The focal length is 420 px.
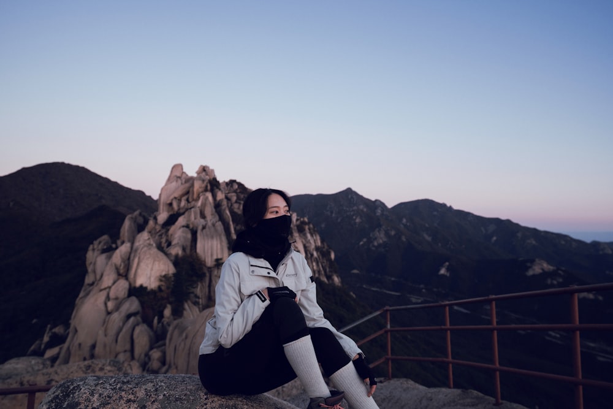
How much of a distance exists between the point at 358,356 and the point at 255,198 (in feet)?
4.96

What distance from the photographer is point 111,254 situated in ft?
117

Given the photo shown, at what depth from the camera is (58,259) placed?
7106cm

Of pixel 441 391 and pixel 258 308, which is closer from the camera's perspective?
pixel 258 308

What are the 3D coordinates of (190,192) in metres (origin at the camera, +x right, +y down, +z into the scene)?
(-12.46, -1.25, 44.94)

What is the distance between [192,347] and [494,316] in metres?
15.4

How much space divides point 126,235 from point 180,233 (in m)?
5.26

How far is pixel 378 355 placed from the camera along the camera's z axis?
5878 centimetres

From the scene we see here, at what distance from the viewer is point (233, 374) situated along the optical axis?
3023 millimetres

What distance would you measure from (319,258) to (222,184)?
1119 inches

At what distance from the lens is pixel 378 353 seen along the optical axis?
5912 centimetres

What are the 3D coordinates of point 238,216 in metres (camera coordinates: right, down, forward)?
(-7.69, 1.32, 47.53)

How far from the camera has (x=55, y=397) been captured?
3123 millimetres

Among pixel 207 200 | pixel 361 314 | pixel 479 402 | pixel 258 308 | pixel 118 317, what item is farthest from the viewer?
pixel 361 314

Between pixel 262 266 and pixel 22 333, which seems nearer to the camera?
pixel 262 266

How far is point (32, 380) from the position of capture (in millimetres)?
19234

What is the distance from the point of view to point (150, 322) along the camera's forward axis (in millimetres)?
29281

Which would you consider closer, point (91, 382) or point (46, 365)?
point (91, 382)

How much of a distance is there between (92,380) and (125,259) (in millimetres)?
33033

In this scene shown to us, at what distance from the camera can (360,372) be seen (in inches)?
121

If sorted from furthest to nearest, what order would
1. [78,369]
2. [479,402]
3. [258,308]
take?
[78,369]
[479,402]
[258,308]

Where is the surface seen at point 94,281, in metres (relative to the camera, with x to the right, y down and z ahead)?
(-17.74, 6.45, 34.97)

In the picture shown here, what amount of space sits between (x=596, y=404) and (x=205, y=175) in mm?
83822
